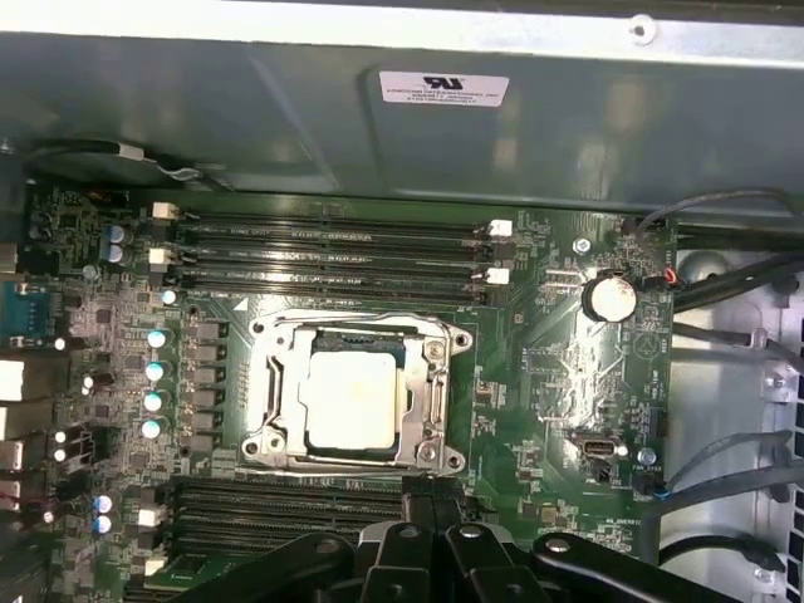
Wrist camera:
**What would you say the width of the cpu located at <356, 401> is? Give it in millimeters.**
44 millimeters

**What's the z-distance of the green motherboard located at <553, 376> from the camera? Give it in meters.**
0.231 meters

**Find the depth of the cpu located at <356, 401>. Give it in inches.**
8.8 inches

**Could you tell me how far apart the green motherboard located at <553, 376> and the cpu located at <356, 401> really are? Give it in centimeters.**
9.2 centimeters

